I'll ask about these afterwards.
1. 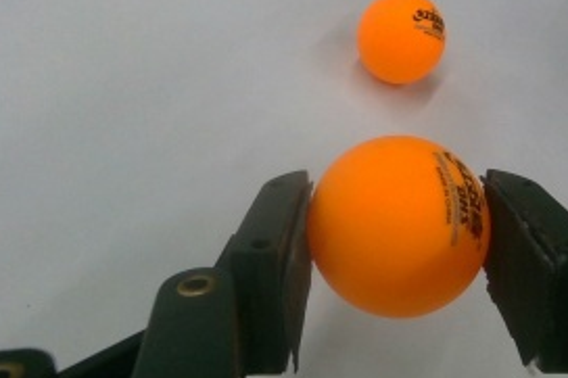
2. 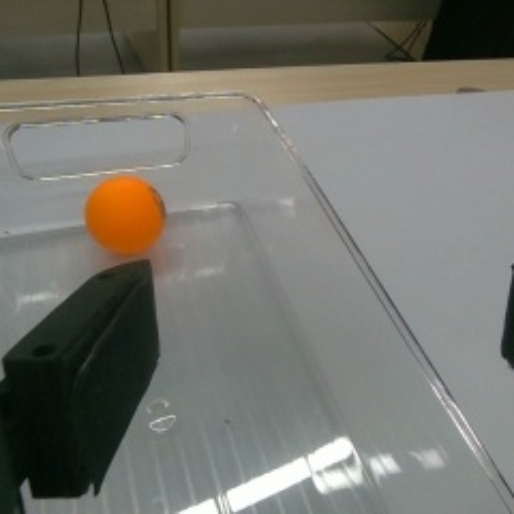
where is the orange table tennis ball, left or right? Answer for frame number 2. left
